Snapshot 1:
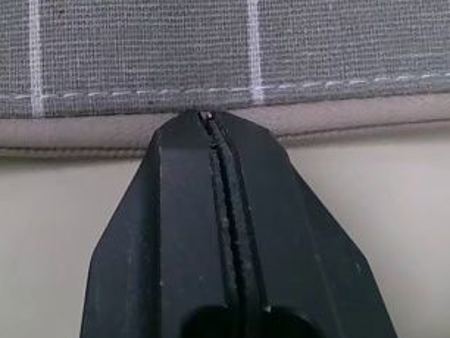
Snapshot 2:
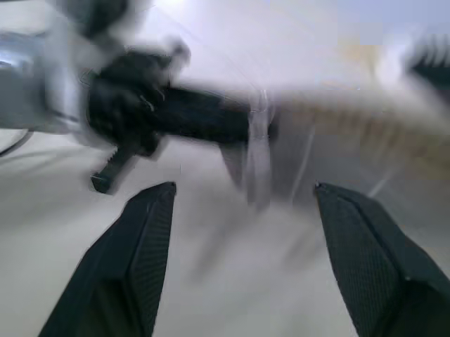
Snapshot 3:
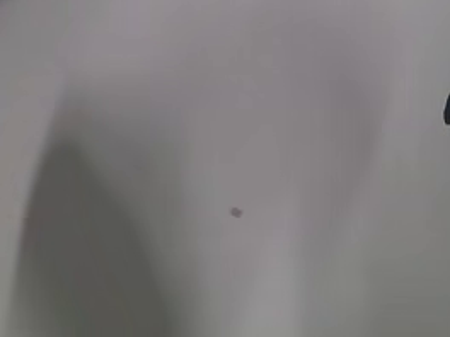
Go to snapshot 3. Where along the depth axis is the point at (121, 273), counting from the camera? As far as I can tell, the point at (121, 273) is 11.0 centimeters from the camera.
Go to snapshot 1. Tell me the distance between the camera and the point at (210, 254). The distance between the lens and the point at (210, 254) is 6.4 centimeters.
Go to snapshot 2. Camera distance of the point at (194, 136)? In camera coordinates, the point at (194, 136) has a depth of 16.1 centimeters.
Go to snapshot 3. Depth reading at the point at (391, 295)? The camera is separated from the point at (391, 295) by 11.4 centimeters.
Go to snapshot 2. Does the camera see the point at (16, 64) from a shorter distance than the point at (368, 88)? Yes.
